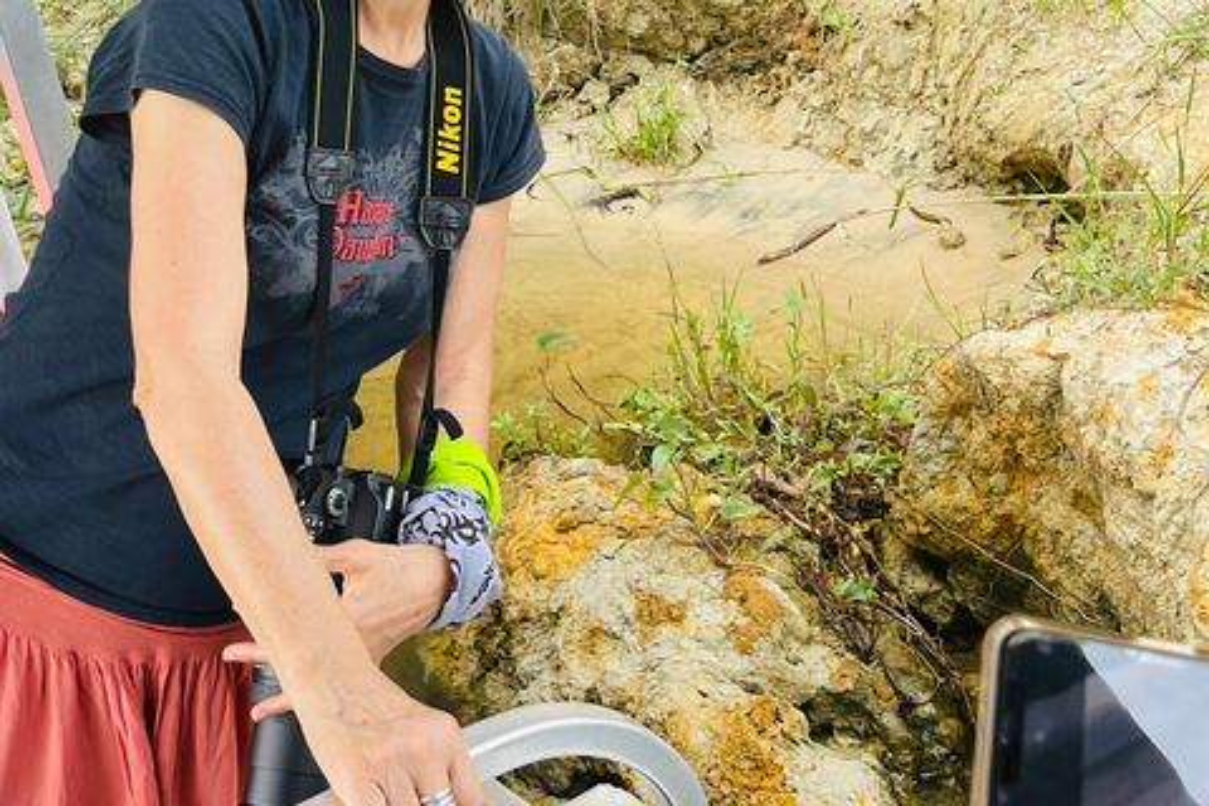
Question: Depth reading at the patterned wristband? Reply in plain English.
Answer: The depth is 1.31 meters.

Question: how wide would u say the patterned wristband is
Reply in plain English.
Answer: Maybe 0.07 meters.

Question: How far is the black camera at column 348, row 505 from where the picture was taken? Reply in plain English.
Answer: 1.30 meters from the camera.

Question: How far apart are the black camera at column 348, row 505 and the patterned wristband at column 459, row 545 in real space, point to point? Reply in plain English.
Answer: I get 0.09 meters.

